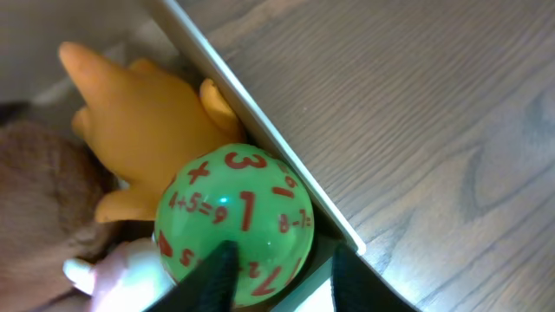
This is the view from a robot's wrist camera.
What's the left-right and up-down distance between where the gripper is pointing and the brown plush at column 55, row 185?
left by 10.0 cm, up by 0.5 cm
tool tip to the yellow toy, in tool frame
left by 6.3 cm, up by 2.4 cm, forward by 5.9 cm
Is the brown plush beyond where the jaws end up after a 1.4 cm advance along their pointing direction?
yep
